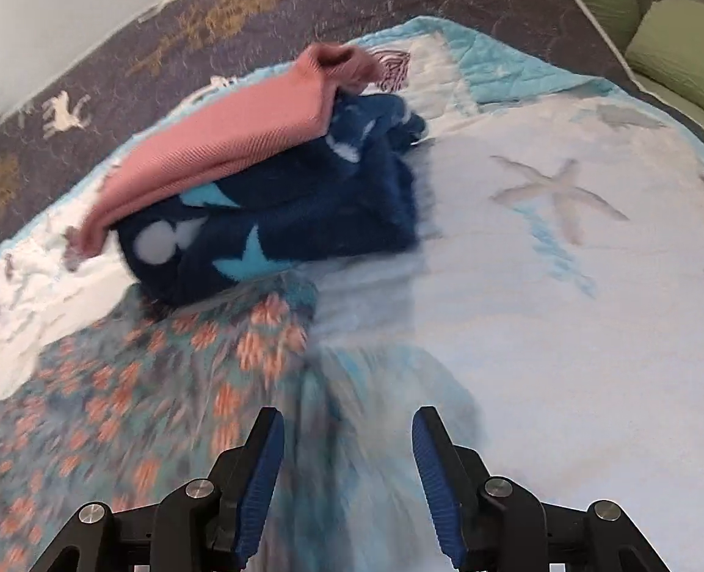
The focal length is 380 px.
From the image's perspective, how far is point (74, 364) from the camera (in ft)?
0.826

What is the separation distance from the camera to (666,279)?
0.180m

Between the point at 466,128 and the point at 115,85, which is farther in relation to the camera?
the point at 115,85

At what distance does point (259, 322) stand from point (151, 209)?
0.342 ft

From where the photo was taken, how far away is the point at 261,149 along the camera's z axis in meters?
0.174

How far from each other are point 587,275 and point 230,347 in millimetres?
203

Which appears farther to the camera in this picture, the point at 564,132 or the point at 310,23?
the point at 310,23

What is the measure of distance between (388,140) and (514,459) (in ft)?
0.761

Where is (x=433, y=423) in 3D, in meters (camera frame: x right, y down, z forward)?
(0.024, 0.039, 0.102)

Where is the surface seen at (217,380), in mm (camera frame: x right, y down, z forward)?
(-67, 46, 175)

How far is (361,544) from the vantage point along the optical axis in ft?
0.379

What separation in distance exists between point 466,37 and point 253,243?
1.862 ft

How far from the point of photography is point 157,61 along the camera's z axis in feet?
2.374

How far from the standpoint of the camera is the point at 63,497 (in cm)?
16.3

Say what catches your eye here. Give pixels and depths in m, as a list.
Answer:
- floral garment (115,398): 0.202 m

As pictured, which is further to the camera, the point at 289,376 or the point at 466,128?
the point at 466,128

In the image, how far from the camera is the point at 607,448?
118 millimetres

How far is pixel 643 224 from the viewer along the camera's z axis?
0.216 metres
